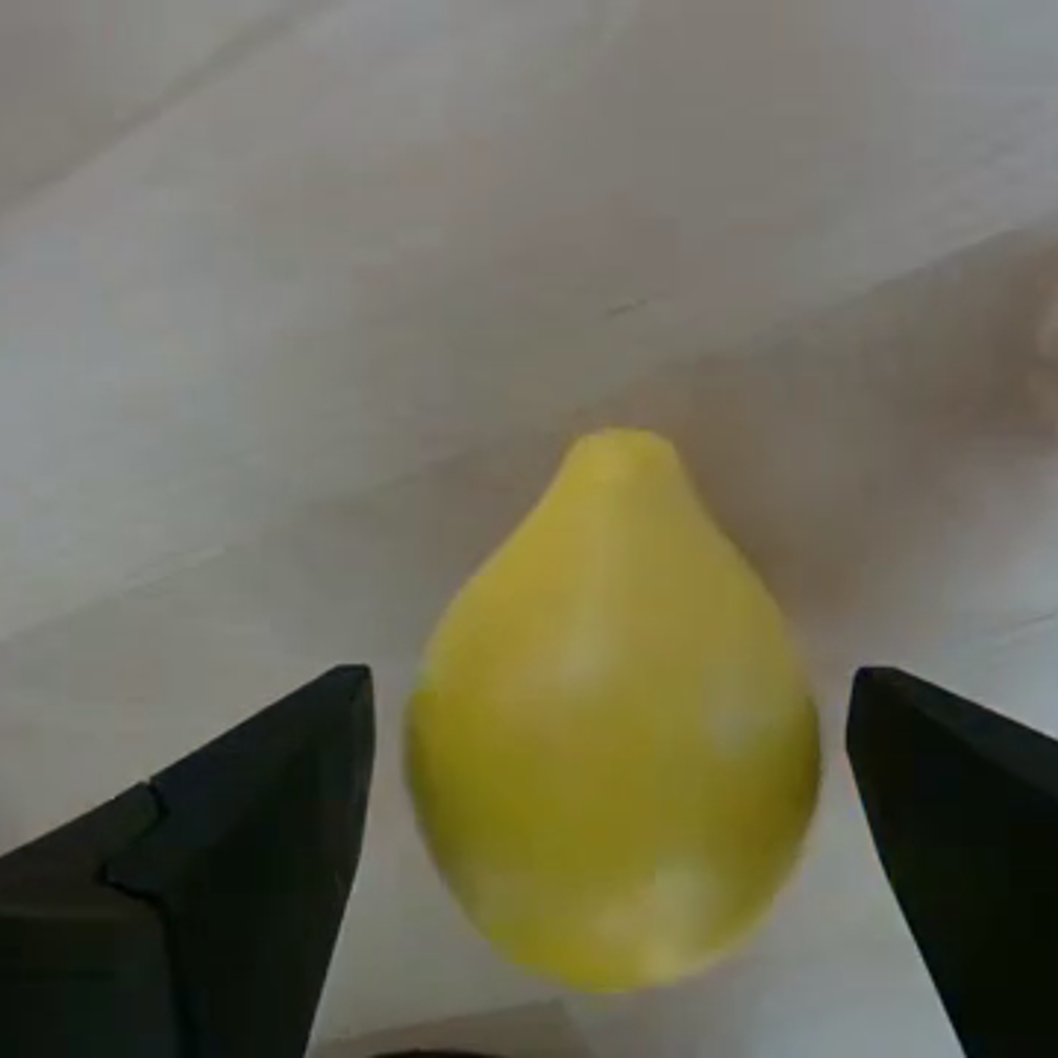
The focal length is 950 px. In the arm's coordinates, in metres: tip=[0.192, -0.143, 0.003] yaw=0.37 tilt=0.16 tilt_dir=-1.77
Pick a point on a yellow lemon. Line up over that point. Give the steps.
Yellow lemon: at (612, 730)
Where the gripper would land: (587, 703)
Gap right in the picture ≈ 0.002 m
Gap up in the picture ≈ 0.014 m (as if seen from straight overhead; perspective puts the point's pixel below the landing spot)
Picture right, in the arm's axes = (cos(yaw), sin(yaw)) = (cos(0.37), sin(0.37)) = (0.932, 0.362)
Picture up, in the arm's axes = (-sin(yaw), cos(yaw)) = (-0.362, 0.932)
Move = gap right · picture right + gap up · picture up = 0.002 · (0.932, 0.362) + 0.014 · (-0.362, 0.932) = (-0.003, 0.014) m
Target = tip + move = (0.192, -0.143) + (-0.003, 0.014) = (0.189, -0.129) m
Length of the move = √((-0.003)² + 0.014²) = 0.014 m
Already lined up (within 0.02 m)? 0.014 < 0.02, so yes
